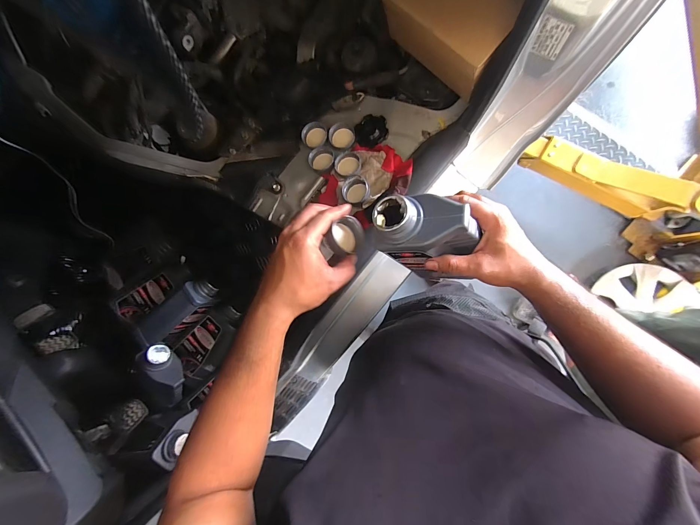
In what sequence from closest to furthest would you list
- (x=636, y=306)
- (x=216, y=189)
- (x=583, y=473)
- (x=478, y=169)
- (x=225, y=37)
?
(x=583, y=473) < (x=478, y=169) < (x=216, y=189) < (x=225, y=37) < (x=636, y=306)

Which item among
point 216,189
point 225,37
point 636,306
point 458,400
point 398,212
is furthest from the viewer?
point 636,306

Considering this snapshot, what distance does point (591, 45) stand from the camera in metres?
0.391

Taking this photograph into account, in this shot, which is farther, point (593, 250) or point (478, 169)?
point (593, 250)

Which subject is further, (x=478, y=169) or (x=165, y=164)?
(x=165, y=164)

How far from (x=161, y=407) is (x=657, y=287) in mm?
1796

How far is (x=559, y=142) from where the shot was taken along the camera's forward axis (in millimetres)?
1083

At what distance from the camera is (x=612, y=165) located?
102.1 centimetres

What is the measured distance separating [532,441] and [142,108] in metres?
0.853

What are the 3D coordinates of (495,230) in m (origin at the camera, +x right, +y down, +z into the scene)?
(0.163, -0.036, 0.333)

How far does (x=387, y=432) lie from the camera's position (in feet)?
0.840

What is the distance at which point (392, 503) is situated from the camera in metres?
0.199

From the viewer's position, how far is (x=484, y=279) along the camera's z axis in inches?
13.47

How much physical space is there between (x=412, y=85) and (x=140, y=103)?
1.892ft

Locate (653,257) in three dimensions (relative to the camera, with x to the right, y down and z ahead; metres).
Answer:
(1.219, -0.020, 1.195)

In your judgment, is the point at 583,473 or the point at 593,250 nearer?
the point at 583,473

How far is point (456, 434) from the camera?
228 mm

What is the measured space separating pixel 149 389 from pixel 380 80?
879 mm

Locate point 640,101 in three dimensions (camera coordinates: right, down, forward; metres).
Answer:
(1.354, -0.750, 1.387)

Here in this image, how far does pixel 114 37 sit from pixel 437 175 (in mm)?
709

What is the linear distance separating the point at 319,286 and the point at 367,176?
0.303 metres

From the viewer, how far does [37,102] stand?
26.48 inches

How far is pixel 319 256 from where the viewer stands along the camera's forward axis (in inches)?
13.25
